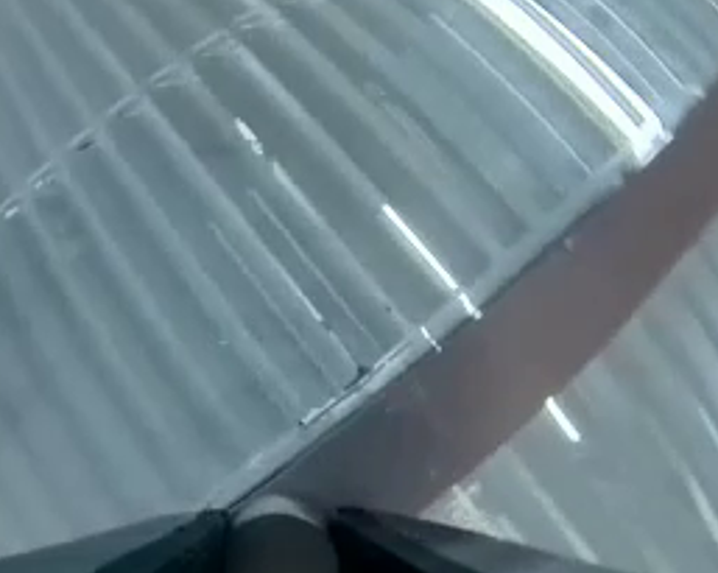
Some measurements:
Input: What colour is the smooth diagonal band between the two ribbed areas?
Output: Reddish brown
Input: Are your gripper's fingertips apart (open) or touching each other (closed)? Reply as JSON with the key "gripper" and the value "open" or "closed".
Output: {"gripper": "open"}
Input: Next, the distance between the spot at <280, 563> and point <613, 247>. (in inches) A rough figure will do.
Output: about 6 in
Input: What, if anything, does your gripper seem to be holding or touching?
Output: Unclear; something rounded and grey shows between the fingertips
